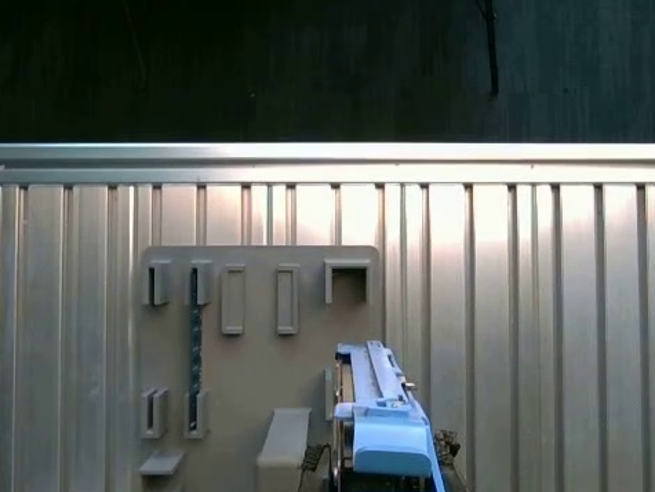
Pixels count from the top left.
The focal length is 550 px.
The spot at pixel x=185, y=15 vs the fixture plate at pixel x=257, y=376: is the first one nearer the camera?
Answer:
No.
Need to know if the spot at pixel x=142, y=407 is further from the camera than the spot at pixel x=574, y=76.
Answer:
No.
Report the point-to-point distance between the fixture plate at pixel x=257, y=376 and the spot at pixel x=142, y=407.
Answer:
Approx. 0.3 ft.
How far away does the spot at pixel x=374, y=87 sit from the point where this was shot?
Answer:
Approx. 4.2 ft.
